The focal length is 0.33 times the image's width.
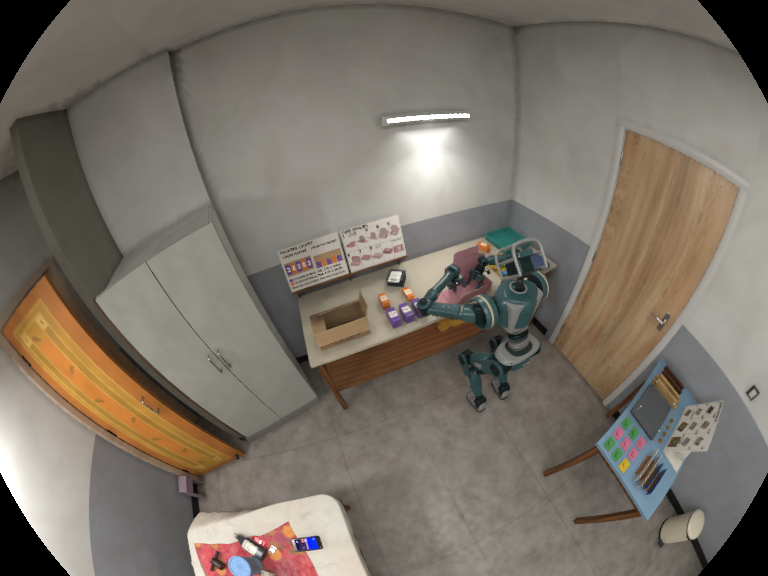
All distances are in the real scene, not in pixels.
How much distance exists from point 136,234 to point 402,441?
7.407ft

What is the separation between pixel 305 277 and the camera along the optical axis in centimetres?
168.7

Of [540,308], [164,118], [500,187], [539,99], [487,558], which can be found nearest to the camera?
[164,118]

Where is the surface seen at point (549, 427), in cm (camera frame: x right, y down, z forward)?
(131.9, 111.2, 153.7)

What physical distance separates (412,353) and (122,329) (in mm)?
1962

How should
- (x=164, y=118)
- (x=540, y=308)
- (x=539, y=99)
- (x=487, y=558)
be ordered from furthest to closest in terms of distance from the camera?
1. (x=540, y=308)
2. (x=539, y=99)
3. (x=487, y=558)
4. (x=164, y=118)

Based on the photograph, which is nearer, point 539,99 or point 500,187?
point 539,99

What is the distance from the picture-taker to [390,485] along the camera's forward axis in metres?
1.444

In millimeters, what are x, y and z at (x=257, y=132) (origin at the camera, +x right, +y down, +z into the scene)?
(-712, -875, 1139)

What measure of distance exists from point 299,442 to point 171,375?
3.771 feet

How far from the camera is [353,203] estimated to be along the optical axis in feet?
5.362

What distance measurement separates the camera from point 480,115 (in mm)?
1507

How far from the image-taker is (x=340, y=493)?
1417mm

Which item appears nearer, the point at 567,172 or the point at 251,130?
the point at 251,130

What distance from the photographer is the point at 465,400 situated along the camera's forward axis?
1.882 meters

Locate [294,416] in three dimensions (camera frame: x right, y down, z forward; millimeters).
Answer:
(-762, 1094, 1907)

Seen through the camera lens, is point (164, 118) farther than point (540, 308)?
No

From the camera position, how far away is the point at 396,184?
1.657 metres

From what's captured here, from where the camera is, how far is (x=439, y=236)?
2.061 m

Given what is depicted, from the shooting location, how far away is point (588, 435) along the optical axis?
1.371 meters

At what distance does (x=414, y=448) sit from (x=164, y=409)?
1.728 m

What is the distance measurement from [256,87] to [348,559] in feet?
8.214

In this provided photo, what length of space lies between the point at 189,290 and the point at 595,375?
9.645 ft
